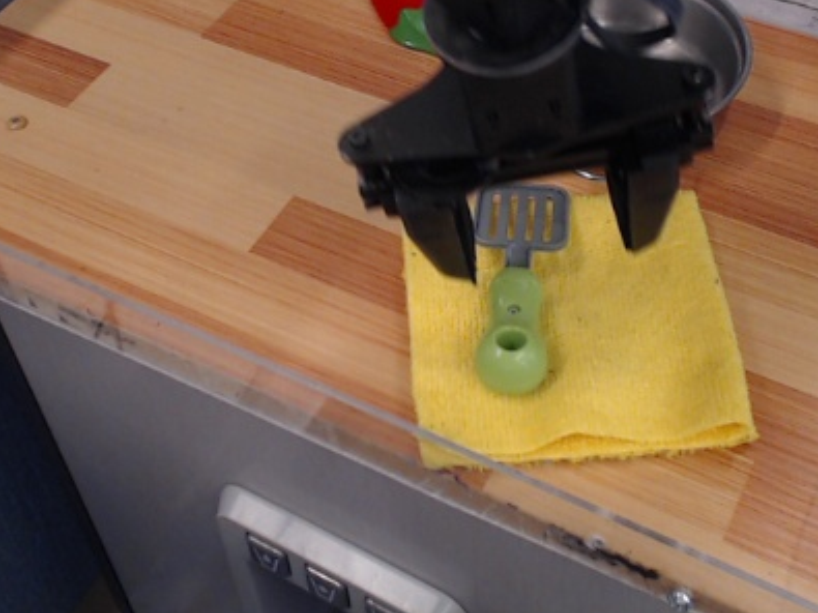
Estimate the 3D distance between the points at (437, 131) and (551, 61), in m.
0.055
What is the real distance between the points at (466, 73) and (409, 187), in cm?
6.0
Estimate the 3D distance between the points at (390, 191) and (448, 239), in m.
0.023
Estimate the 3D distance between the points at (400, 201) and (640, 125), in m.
0.069
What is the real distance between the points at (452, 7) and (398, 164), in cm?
6.6
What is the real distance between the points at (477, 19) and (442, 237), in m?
0.089
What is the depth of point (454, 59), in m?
0.295
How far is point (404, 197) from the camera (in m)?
0.348
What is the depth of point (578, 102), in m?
0.325
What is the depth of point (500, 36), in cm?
29.1
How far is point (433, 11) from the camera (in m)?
0.304
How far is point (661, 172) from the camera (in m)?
0.348
